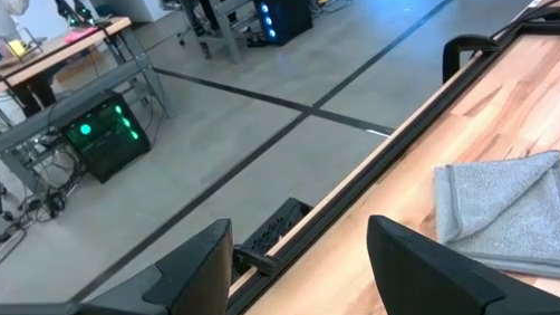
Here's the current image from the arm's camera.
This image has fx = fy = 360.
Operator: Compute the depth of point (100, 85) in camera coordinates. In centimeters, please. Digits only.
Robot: 257.0
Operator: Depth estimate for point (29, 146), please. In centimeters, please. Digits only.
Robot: 242.9
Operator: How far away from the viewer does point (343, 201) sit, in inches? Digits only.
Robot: 20.6
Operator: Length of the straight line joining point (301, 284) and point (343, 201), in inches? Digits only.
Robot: 5.4
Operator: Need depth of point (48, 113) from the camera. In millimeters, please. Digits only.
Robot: 2359
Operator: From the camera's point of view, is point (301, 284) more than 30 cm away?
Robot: Yes
